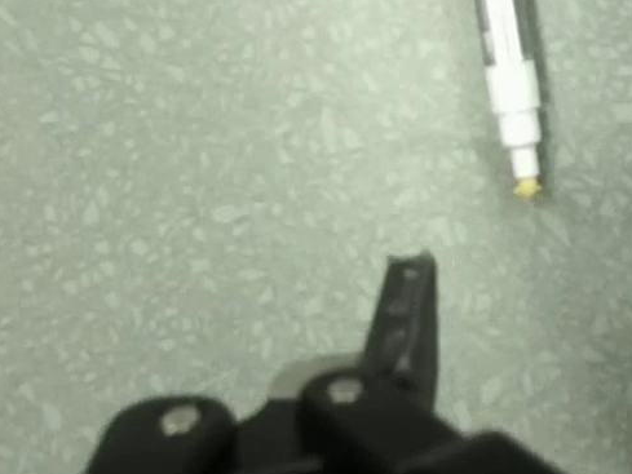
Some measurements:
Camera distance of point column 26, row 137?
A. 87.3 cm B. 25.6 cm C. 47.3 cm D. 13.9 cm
B

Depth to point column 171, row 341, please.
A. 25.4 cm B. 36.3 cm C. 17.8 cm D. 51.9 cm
A

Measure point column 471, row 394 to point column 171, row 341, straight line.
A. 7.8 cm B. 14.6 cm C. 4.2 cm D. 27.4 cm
A

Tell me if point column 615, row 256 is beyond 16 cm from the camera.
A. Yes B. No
A

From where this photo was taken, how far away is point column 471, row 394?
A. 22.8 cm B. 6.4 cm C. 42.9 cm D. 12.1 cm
A

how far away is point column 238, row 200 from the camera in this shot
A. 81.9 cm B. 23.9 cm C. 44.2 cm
B

